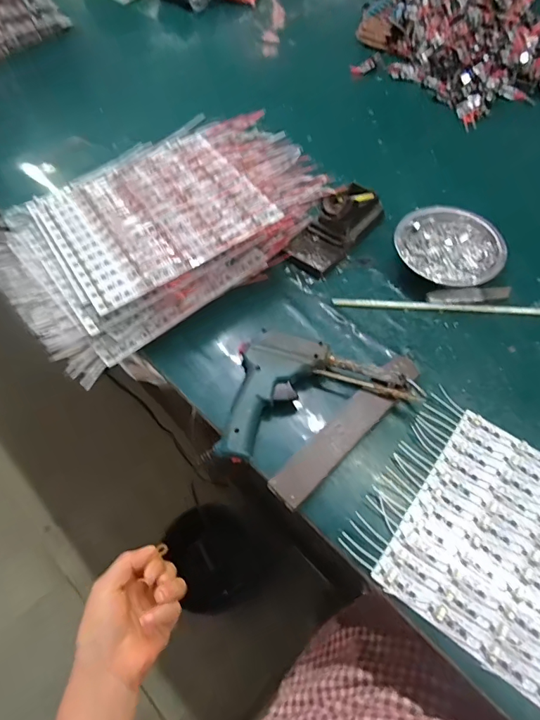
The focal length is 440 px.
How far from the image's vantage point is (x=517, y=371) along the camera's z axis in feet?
1.608

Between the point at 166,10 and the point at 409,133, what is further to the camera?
the point at 166,10

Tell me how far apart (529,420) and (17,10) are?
1.139 m

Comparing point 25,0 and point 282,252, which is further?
point 25,0

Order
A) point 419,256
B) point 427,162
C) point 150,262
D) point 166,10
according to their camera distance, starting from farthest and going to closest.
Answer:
point 166,10, point 427,162, point 419,256, point 150,262

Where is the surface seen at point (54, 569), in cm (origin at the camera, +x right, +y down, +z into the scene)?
(-49.5, 48.2, 100.9)

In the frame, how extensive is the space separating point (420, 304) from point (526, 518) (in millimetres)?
253

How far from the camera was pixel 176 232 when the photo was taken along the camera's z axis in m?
0.495

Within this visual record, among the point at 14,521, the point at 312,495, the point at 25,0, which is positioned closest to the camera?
the point at 312,495

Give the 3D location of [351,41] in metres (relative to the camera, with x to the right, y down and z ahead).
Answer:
(0.166, -0.650, 0.898)

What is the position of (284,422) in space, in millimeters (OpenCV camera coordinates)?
(15, 66, 458)

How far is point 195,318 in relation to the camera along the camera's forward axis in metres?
0.535

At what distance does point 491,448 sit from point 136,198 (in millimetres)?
482

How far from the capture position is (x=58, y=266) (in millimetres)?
496

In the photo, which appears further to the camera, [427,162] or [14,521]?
[14,521]

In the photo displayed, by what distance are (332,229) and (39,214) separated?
0.370 metres

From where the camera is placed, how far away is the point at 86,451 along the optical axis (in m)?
1.201

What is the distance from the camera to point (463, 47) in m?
0.759

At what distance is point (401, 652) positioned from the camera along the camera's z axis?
0.447 meters

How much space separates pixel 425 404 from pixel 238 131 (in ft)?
1.392

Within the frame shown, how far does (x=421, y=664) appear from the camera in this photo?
0.430m

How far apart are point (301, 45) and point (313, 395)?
2.891 feet

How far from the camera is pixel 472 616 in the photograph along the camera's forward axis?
367mm
